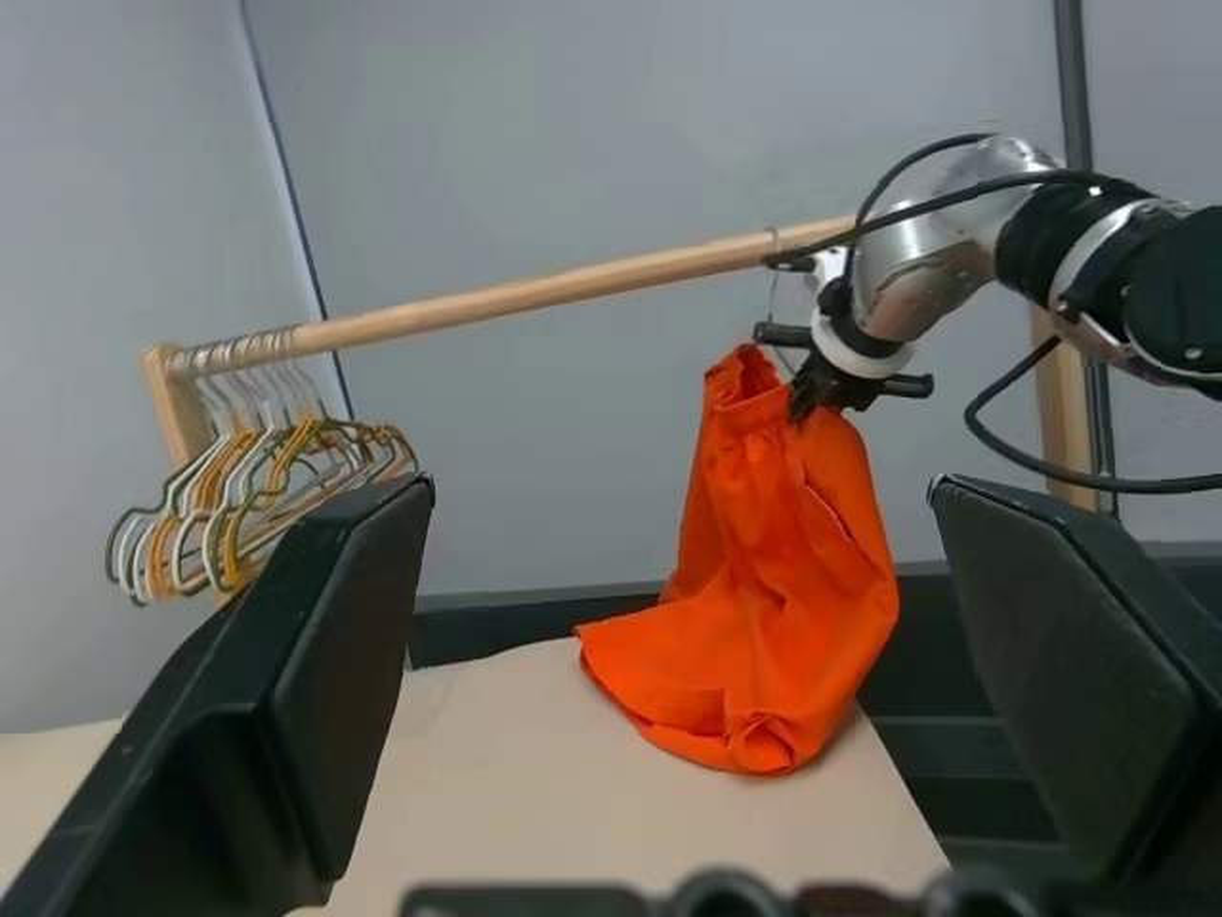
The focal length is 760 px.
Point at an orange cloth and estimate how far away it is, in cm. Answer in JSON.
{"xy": [736, 673], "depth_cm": 51.9}
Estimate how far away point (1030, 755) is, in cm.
8.1
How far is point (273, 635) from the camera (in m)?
0.07
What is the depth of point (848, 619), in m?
0.51
